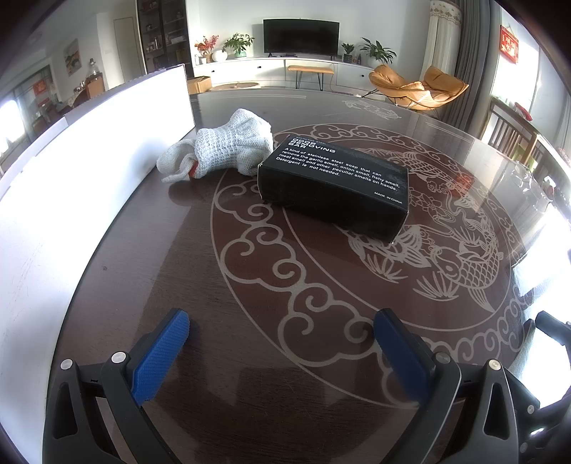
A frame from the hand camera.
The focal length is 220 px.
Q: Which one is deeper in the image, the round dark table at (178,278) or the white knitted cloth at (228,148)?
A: the white knitted cloth
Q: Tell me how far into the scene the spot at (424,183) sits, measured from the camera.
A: approximately 0.195 metres
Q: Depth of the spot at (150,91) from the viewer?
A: approximately 0.176 metres
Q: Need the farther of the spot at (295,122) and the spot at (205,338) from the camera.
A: the spot at (295,122)
